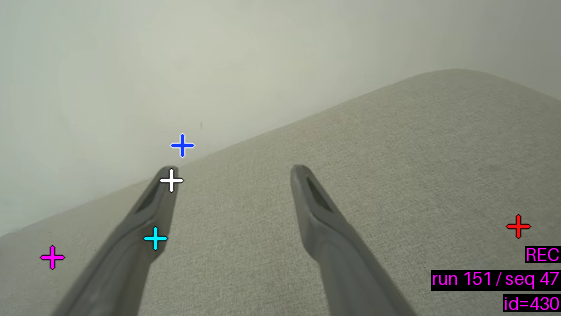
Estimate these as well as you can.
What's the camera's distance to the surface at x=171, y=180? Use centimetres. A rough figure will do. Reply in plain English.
9cm.
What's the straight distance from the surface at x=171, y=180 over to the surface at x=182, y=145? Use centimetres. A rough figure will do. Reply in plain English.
Around 53cm, point to point.
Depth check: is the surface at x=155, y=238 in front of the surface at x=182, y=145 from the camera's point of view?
Yes.
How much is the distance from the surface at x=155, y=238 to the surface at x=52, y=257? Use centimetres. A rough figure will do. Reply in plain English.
Best guess: 40cm.
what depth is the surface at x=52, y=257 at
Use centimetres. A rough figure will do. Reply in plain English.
Maybe 35cm.
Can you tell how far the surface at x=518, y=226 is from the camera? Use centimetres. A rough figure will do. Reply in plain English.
That's 22cm.
